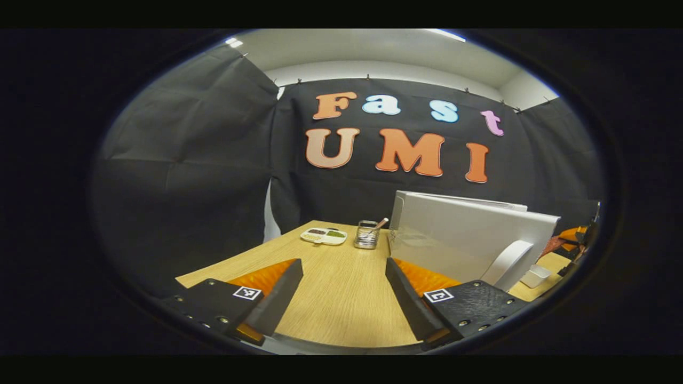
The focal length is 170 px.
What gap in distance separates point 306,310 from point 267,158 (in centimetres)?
107.1

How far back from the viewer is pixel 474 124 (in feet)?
2.326

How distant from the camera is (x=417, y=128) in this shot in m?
0.812

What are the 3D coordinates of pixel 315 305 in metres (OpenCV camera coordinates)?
(-0.048, 0.227, 0.247)

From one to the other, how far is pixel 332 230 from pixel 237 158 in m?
0.675

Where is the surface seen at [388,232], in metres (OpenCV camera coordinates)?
(0.235, 0.215, 0.813)

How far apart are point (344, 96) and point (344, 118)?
199mm

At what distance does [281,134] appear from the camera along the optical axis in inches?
41.33

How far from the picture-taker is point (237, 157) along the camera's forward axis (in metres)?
0.800

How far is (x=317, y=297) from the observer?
0.274 m

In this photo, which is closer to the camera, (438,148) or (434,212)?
(434,212)

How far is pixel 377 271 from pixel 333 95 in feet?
3.712

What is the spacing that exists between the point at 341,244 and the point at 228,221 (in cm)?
64.3

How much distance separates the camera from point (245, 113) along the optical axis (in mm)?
787

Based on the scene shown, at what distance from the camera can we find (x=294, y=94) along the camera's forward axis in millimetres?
1010

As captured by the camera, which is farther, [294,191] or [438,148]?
[294,191]

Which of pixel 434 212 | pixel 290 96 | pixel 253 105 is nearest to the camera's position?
pixel 434 212

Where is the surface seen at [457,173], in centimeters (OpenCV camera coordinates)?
(62.5, -13.1, 76.4)

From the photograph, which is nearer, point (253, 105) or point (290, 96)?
point (253, 105)

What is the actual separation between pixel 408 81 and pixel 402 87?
0.266 feet

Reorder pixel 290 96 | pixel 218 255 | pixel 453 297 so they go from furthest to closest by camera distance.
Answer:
1. pixel 290 96
2. pixel 218 255
3. pixel 453 297

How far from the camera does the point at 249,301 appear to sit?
67 mm

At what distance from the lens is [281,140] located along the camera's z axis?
3.453 ft
